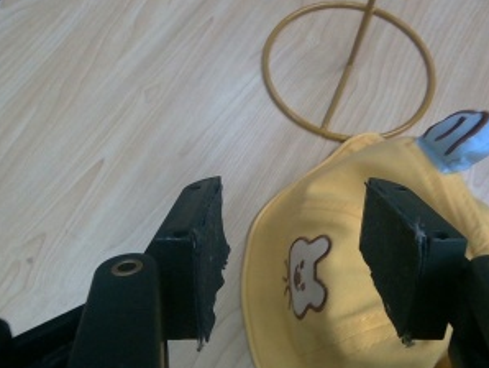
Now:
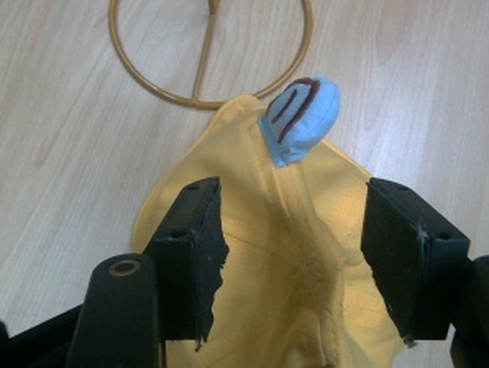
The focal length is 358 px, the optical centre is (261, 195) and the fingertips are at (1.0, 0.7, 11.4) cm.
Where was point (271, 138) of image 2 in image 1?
[433, 152]
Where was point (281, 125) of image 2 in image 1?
[451, 140]
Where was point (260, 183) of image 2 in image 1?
[425, 183]
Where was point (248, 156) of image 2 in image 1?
[411, 163]
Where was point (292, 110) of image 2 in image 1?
[464, 129]
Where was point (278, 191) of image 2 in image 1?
[445, 191]
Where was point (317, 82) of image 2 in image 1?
[486, 112]
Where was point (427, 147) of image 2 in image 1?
out of view
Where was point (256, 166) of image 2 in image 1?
[421, 171]
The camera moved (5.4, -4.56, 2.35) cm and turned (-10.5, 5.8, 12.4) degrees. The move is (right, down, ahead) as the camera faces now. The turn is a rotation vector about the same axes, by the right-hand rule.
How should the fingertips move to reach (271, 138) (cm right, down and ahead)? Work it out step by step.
In image 1: (433, 152)
Lens distortion: small
Without the rotation = (433, 152) rotated by (10.5, -5.8, -12.4) degrees = (377, 54)
Disparity in x = 377 − 271 = 106 px
Pixels from centre = 377 − 261 = 116 px
Depth = (focal length × move right − pixels from centre × move ahead) ÷ disparity = (358 × 5.4 − 116 × 2.35) ÷ 106 = (1933.2 − 272.6) ÷ 106 = 1660.6 ÷ 106 = 15.7 cm
Right of the camera = (x − centre x) × depth ÷ focal length = (271 − 261) × 15.7 ÷ 358 = 0.4 cm
Down from the camera = (y − centre y) × depth ÷ focal length = (138 − 195) × 15.7 ÷ 358 = -2.5 cm
Offset = (right, down, depth) − fingertips = (0.4, -2.5, 15.7) − (1.0, 0.7, 11.4) = (-0.6, -3.2, 4.3) cm
Is that point where the fingertips would close? no
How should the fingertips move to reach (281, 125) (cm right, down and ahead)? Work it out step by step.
In image 1: (451, 140)
Lens distortion: small
Without the rotation = (451, 140) rotated by (10.5, -5.8, -12.4) degrees = (393, 38)
Disparity in x = 393 − 281 = 112 px
Pixels from centre = 393 − 261 = 132 px
Depth = (focal length × move right − pixels from centre × move ahead) ÷ disparity = (358 × 5.4 − 132 × 2.35) ÷ 112 = (1933.2 − 310.2) ÷ 112 = 1623 ÷ 112 = 14.5 cm
Right of the camera = (x − centre x) × depth ÷ focal length = (281 − 261) × 14.5 ÷ 358 = 0.8 cm
Down from the camera = (y − centre y) × depth ÷ focal length = (125 − 195) × 14.5 ÷ 358 = -2.8 cm
Offset = (right, down, depth) − fingertips = (0.8, -2.8, 14.5) − (1.0, 0.7, 11.4) = (-0.2, -3.5, 3.1) cm
Is that point where the fingertips would close? no
